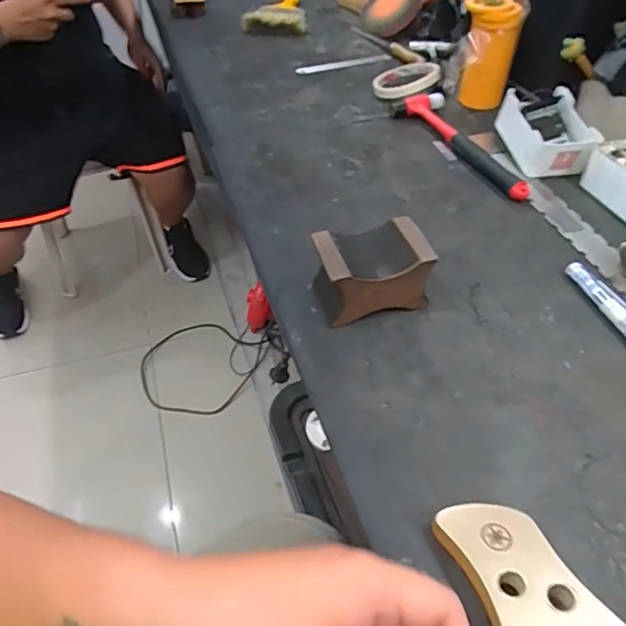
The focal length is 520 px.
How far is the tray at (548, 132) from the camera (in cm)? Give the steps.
Edges: (497, 134), (600, 134)
Physical size ≈ 12.6 cm
Size in pixels = 600 - 497 = 103 px
Distance from the camera = focal length · physical size / size in pixels = 520 · 12.6 / 103 = 63.6 cm
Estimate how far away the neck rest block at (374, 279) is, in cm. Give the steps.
Edges: (313, 282), (438, 259)
Physical size ≈ 11.2 cm
Size in pixels = √((438 - 313)² + (282 - 259)²) = 127 px
Distance from the camera = focal length · physical size / size in pixels = 520 · 11.2 / 127 = 45.9 cm
